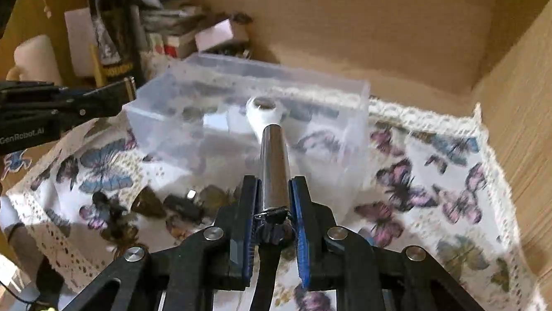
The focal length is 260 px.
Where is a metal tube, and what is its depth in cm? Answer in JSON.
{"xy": [274, 176], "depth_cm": 12.1}
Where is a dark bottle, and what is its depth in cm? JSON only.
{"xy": [111, 10], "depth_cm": 32.0}
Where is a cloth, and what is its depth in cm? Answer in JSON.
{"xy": [435, 191], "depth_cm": 24.9}
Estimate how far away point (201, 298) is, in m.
0.051
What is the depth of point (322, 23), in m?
0.409
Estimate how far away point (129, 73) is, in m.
0.389
